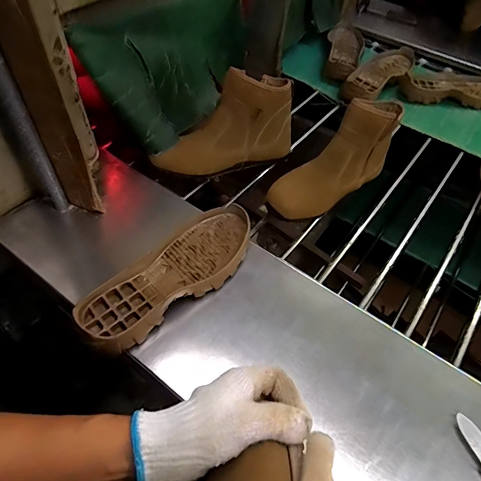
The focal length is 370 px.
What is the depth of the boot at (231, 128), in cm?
66.3
